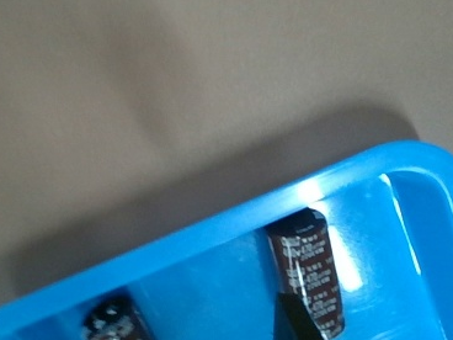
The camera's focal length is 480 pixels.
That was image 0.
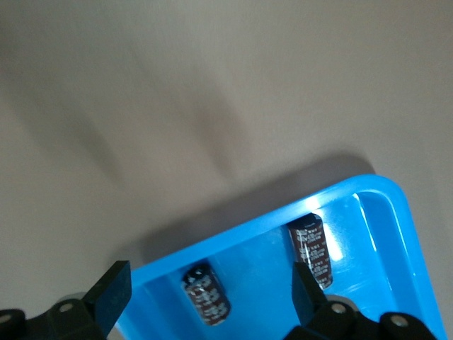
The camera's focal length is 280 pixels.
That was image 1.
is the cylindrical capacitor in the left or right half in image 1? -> Right
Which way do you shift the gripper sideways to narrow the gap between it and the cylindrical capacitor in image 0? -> Right
